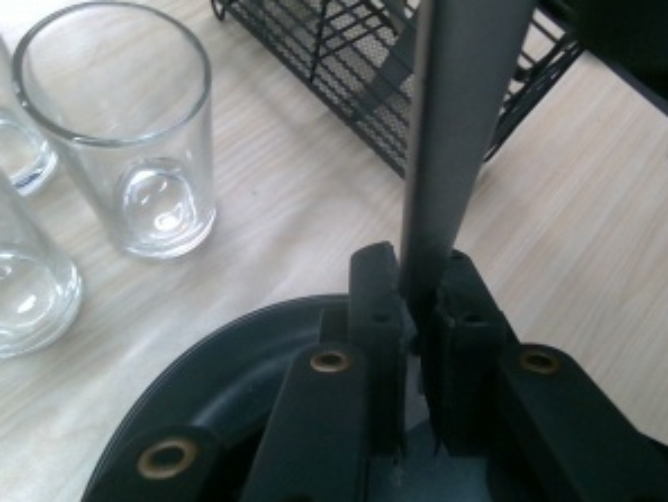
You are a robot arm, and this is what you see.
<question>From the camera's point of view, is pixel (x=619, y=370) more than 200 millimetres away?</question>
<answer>Yes.</answer>
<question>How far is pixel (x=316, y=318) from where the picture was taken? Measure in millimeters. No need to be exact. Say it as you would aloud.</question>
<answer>Two hundred thirty millimetres.</answer>
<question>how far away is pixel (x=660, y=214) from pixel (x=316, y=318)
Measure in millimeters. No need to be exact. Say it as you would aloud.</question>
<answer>Two hundred seventy-six millimetres.</answer>
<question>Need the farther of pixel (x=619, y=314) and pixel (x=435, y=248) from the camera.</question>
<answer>Pixel (x=619, y=314).</answer>
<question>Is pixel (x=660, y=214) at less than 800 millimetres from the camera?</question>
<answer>Yes.</answer>
